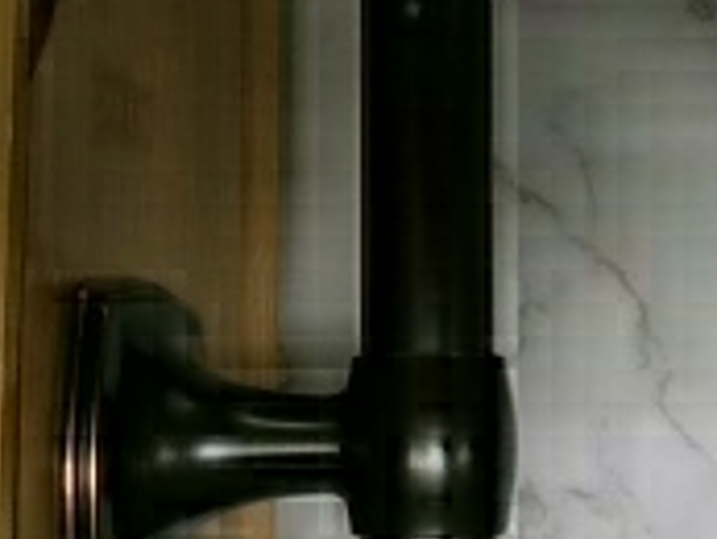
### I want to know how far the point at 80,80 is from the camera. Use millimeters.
194

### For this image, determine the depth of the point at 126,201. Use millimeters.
211

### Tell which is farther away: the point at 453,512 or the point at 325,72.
point at 325,72

